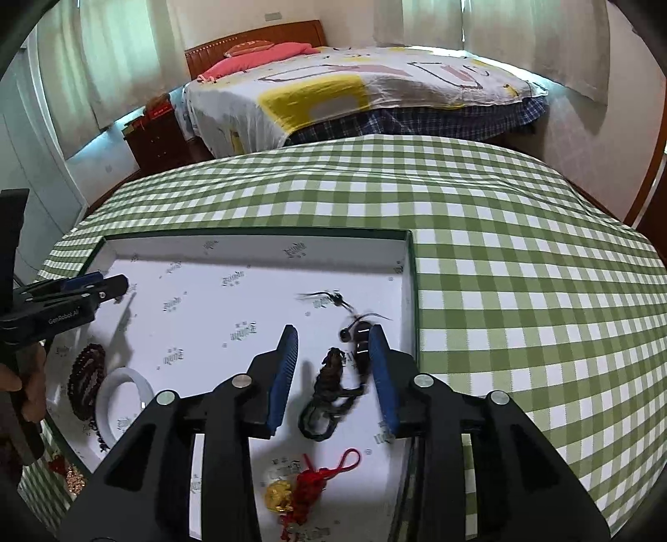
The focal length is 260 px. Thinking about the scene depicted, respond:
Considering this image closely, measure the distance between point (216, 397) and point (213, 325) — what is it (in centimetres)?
10.9

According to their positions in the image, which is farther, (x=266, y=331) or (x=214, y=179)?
(x=214, y=179)

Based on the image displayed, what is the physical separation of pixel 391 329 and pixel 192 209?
0.259 meters

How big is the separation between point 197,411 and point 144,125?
7.225ft

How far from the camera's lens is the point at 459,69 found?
678 mm

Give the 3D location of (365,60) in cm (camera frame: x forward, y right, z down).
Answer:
(66.2, 10.8, -71.6)

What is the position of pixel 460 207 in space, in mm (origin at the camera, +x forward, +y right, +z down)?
(203, 111, -54)

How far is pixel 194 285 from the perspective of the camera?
189mm

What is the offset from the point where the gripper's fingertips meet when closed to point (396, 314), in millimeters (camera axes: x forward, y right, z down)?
(24, 37, -8)

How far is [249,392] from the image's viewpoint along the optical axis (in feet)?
0.240

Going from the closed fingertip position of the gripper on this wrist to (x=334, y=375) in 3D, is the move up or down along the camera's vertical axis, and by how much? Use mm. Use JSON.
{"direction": "down", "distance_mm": 21}

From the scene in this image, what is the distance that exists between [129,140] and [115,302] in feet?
6.663

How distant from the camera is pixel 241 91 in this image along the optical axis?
0.441m

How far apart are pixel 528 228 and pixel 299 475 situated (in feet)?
0.848

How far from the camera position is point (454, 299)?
0.157m

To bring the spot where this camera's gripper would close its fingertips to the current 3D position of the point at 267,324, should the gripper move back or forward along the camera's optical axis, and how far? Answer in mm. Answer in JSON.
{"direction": "forward", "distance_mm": 31}

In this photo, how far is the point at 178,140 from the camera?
158.6 cm

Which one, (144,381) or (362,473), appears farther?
(144,381)

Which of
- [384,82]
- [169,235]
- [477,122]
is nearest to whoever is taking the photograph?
[169,235]

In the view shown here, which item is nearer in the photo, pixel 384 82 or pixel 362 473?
pixel 362 473

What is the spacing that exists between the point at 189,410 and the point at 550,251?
0.271 m

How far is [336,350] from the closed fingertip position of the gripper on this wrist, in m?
0.016

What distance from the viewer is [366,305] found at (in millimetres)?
160

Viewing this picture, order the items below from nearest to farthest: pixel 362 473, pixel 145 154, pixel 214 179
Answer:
pixel 362 473 < pixel 214 179 < pixel 145 154

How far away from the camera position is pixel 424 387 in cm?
7.3

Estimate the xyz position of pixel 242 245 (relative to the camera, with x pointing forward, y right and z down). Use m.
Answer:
(0.183, -0.068, -0.018)

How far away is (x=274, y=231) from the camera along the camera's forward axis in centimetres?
16.9
